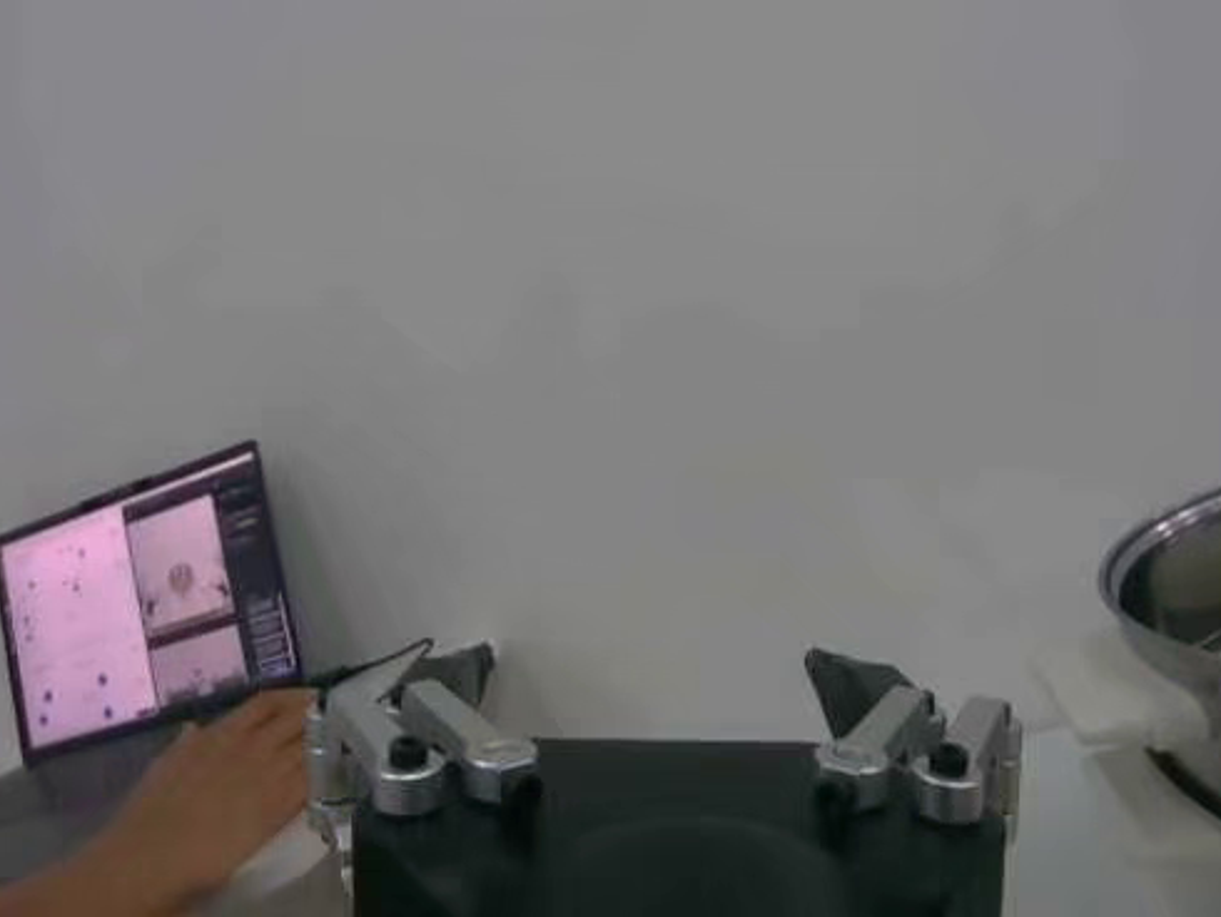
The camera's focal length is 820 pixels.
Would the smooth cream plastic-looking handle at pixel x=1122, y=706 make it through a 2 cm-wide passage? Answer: no
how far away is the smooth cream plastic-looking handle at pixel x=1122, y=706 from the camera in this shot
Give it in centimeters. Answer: 33.3 cm
